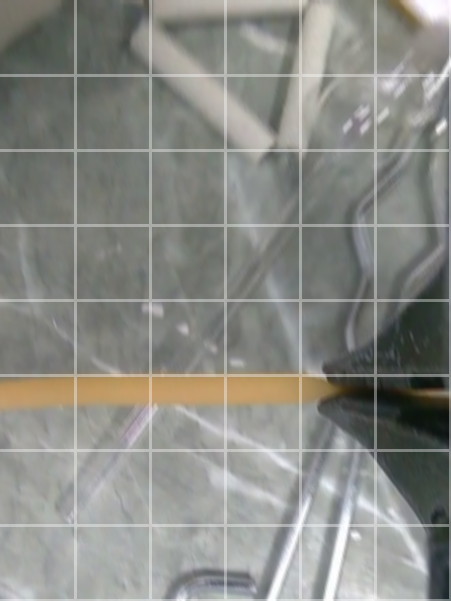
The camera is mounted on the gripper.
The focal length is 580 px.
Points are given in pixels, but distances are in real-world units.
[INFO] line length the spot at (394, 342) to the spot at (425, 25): 172 mm.
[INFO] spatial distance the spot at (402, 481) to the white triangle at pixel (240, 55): 163 mm.
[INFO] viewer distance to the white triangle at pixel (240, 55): 206 mm.
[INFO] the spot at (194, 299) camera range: 186 mm.
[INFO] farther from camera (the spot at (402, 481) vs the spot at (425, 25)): The spot at (425, 25).
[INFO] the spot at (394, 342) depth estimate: 94 mm.
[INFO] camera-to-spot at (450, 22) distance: 202 mm.
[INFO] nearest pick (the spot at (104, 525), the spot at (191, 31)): The spot at (104, 525).
